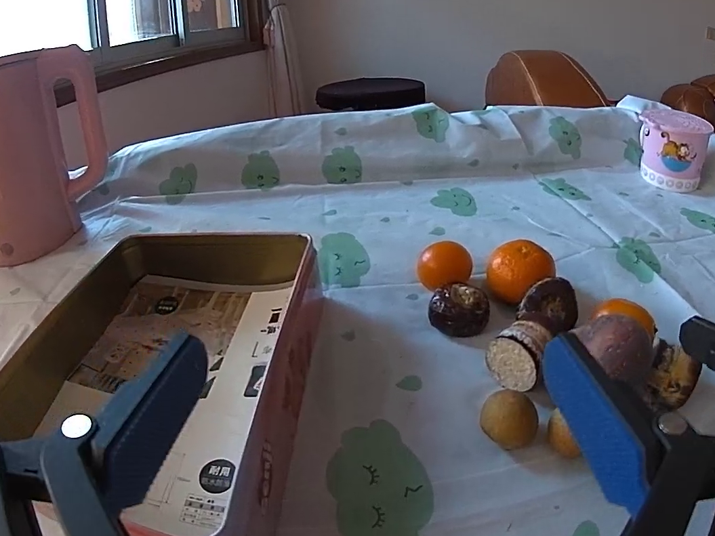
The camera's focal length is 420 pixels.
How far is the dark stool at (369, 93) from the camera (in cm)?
219.9
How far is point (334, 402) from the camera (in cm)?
19.3
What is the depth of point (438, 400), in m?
0.191
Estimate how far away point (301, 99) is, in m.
2.416
